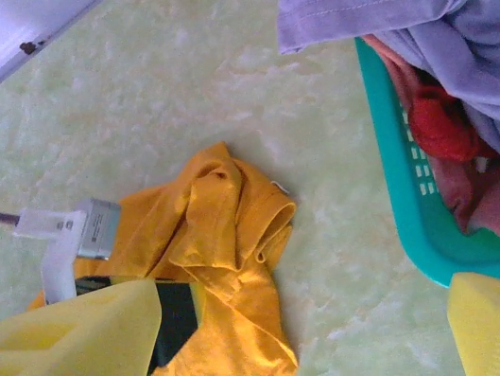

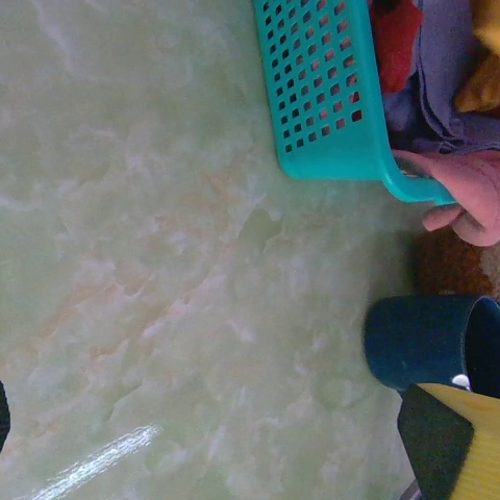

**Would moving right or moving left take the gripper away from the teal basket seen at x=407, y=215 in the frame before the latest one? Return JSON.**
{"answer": "left"}

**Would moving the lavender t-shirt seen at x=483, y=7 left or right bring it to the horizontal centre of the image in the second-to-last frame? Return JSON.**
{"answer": "left"}

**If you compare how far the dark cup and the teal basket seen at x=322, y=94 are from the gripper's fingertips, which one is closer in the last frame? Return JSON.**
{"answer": "teal basket"}

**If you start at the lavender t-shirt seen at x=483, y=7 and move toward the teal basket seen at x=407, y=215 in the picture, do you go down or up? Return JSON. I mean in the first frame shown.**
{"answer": "down"}

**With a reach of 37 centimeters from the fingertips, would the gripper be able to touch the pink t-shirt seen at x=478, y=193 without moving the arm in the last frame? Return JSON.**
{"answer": true}

